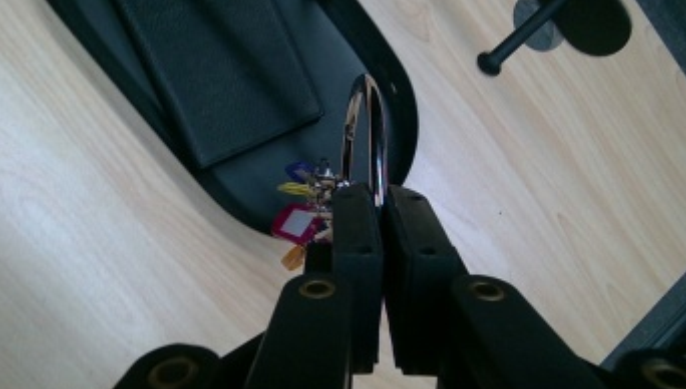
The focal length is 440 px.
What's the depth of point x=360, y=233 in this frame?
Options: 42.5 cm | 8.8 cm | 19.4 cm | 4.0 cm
8.8 cm
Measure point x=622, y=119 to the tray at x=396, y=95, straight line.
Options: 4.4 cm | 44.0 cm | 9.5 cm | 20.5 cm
20.5 cm
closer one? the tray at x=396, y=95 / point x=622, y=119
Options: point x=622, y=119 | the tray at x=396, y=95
the tray at x=396, y=95
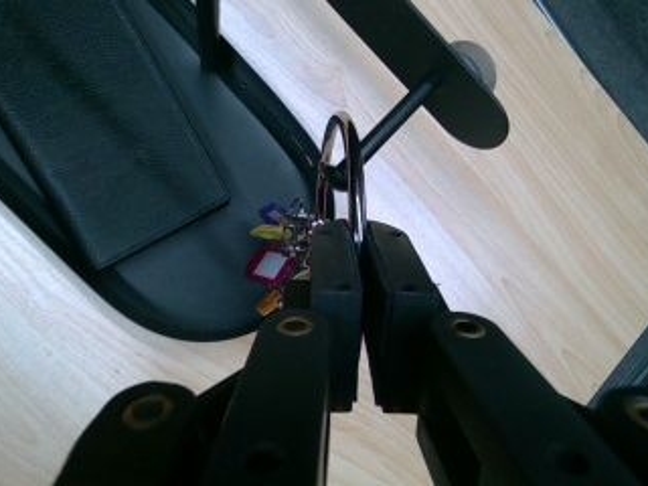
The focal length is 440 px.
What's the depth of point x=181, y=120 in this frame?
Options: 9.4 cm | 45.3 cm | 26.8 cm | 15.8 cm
26.8 cm
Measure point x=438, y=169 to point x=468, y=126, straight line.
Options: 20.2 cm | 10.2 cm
20.2 cm
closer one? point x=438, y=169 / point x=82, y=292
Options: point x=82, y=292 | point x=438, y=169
point x=82, y=292
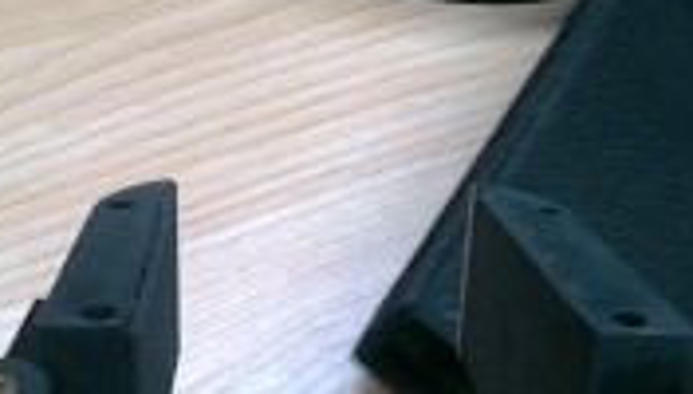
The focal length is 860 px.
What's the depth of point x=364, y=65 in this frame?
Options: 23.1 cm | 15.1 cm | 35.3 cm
23.1 cm
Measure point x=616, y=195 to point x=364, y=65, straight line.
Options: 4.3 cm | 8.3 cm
8.3 cm
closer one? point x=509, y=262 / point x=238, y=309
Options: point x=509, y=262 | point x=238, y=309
point x=509, y=262
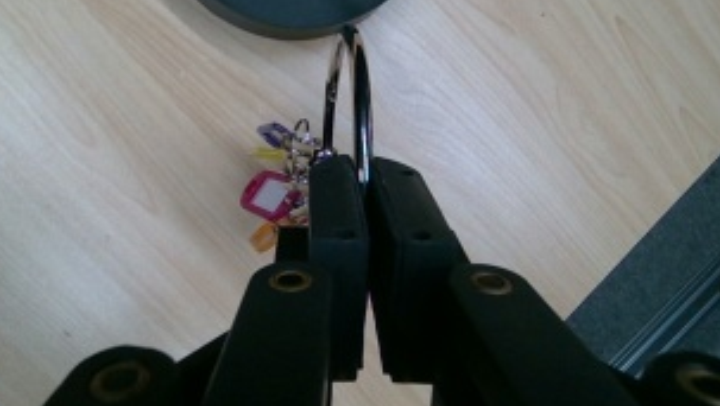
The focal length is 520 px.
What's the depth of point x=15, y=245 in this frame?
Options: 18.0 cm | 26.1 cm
26.1 cm
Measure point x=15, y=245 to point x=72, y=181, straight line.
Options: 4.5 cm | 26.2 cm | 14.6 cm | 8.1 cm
4.5 cm
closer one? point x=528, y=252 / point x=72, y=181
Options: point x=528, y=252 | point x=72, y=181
point x=72, y=181
